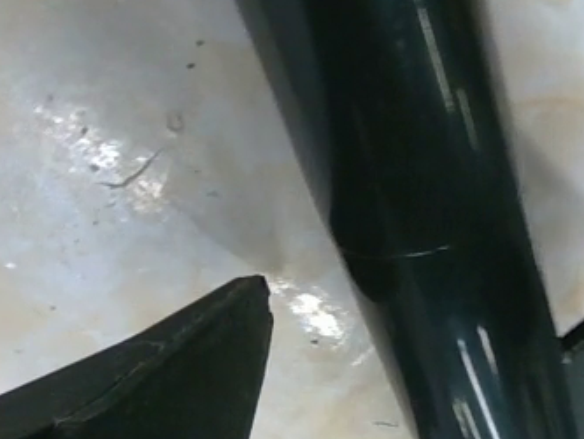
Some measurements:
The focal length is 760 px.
How far is the surface at (346, 306) from me, looking through this camera?

about 0.168 m

What's the spatial distance between the surface at (505, 359) and the surface at (155, 171)?

about 0.076 m

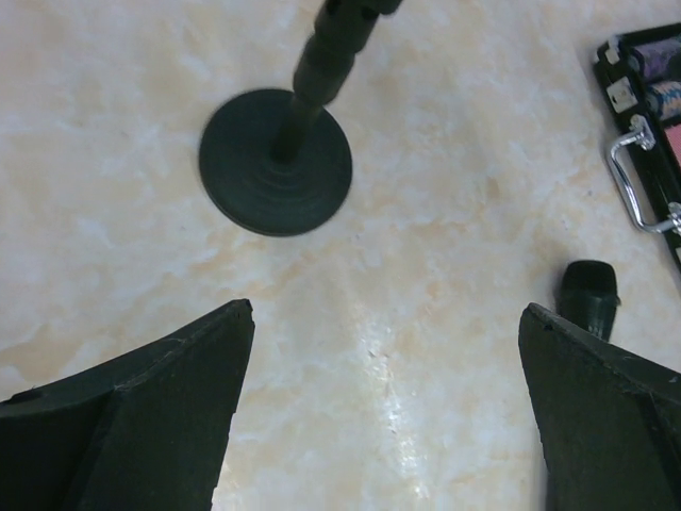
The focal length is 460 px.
How far is the surface at (155, 190) from me, looking through this camera?

about 0.314 m

What's the spatial distance between the surface at (612, 218) and the surface at (150, 394)?

about 0.470 m

